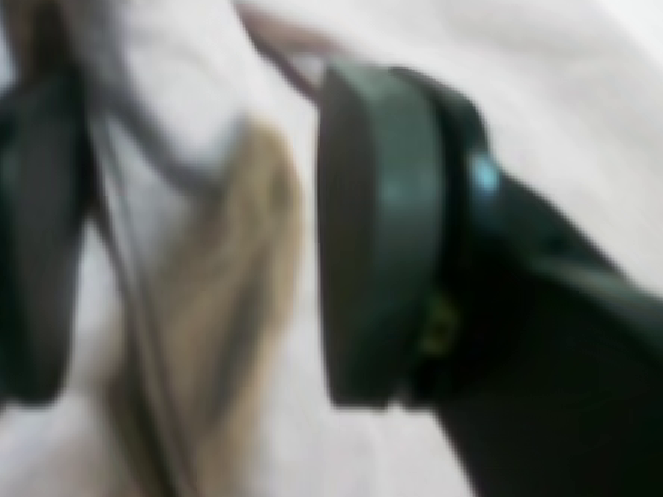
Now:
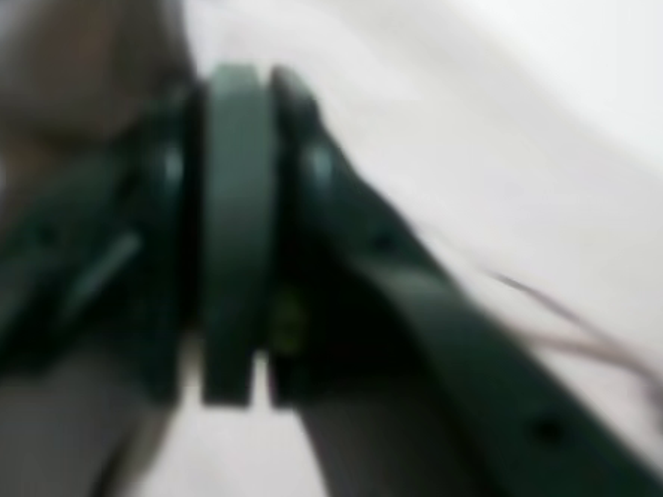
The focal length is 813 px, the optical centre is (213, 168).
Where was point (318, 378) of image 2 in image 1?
on the gripper
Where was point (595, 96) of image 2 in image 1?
out of view
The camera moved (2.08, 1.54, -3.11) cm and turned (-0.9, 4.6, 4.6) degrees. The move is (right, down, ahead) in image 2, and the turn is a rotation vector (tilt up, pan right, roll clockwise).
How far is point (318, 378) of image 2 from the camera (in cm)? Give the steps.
In image 1: it moves with the camera, so can't triangulate
Estimated depth ≈ 9.7 cm
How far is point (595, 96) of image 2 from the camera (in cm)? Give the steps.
In image 1: out of view, so can't triangulate
Estimated depth ≈ 32.7 cm
